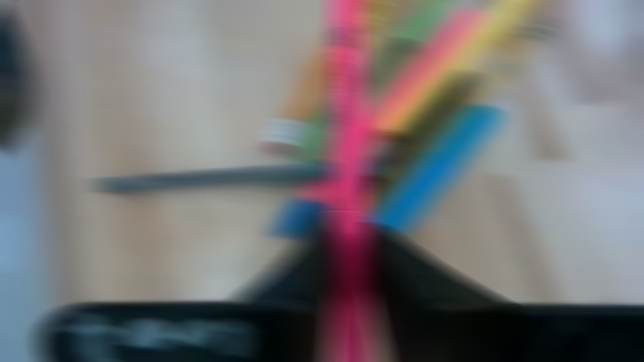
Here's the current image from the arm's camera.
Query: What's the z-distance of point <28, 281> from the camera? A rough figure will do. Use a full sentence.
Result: The distance between the lens and point <28, 281> is 16 cm.
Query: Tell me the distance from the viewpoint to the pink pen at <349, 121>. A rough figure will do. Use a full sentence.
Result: The z-distance from the camera to the pink pen at <349, 121> is 10 cm.
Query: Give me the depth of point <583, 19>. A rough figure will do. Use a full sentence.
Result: Relative to the camera, point <583, 19> sits at a depth of 20 cm.
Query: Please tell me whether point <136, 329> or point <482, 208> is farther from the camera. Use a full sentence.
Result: From the camera's viewpoint, the farther of point <136, 329> and point <482, 208> is point <482, 208>.
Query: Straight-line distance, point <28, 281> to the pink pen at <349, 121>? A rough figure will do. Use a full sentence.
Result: Taking depth into account, point <28, 281> and the pink pen at <349, 121> are 18 cm apart.
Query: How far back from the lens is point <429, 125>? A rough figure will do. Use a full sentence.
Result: Relative to the camera, point <429, 125> sits at a depth of 18 cm.
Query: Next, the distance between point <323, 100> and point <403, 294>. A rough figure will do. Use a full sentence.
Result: The real-world distance between point <323, 100> and point <403, 294> is approximately 14 cm.
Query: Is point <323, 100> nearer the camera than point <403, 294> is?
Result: Nope
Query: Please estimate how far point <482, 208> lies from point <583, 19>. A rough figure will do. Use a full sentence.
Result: The direct distance between point <482, 208> and point <583, 19> works out to 14 cm.
